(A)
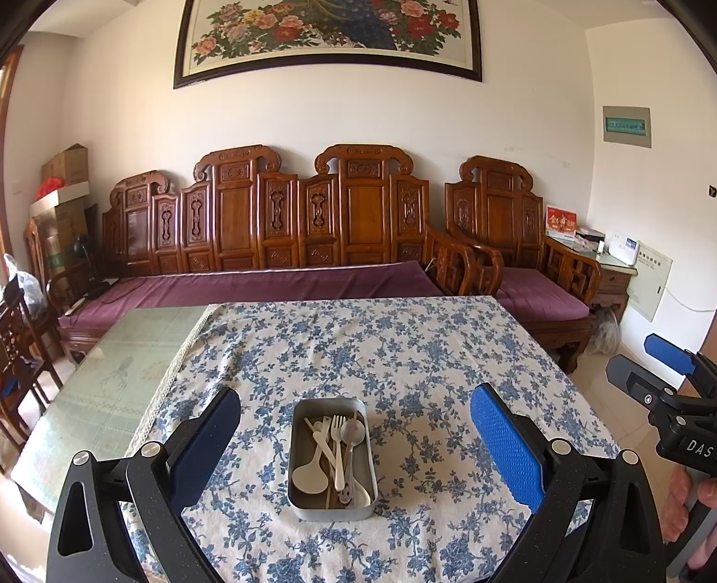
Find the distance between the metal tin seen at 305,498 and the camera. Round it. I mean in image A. 0.3 m
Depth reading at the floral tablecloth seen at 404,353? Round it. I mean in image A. 0.7 m
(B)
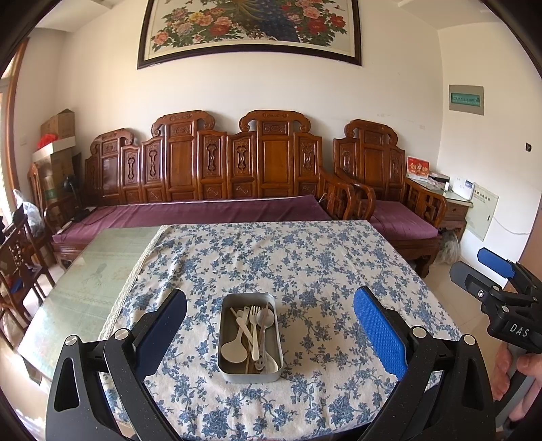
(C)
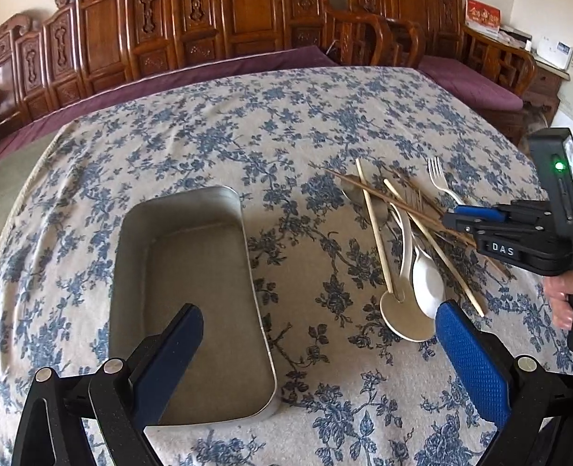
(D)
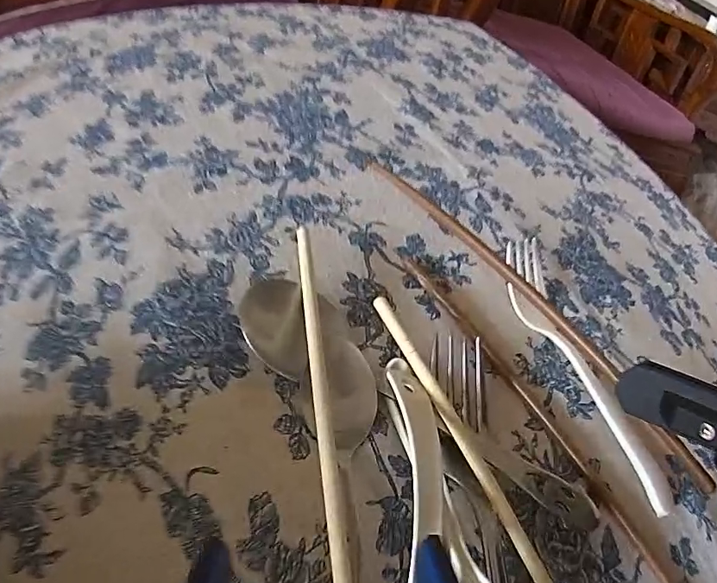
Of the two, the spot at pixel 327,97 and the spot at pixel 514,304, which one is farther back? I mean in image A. The spot at pixel 327,97
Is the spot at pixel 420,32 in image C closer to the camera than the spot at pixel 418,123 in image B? Yes
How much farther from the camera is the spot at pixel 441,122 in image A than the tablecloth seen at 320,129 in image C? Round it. 0.9 m
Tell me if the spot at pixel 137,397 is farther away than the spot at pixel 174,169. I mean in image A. No
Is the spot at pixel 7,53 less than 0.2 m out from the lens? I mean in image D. No
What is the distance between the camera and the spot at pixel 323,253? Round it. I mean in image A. 1.5 m
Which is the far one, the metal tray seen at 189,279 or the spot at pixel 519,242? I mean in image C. The metal tray seen at 189,279
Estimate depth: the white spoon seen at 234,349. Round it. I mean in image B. 0.4 m
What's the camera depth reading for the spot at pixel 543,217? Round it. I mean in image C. 0.2 m
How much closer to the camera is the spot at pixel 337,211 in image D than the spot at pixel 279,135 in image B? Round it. 1.1 m
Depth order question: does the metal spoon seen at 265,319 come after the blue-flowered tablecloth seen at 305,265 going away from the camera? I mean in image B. No
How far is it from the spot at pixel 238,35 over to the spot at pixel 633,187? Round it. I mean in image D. 0.4 m
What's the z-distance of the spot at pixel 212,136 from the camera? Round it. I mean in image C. 0.4 m
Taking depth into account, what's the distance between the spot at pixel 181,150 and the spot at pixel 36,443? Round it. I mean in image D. 0.2 m
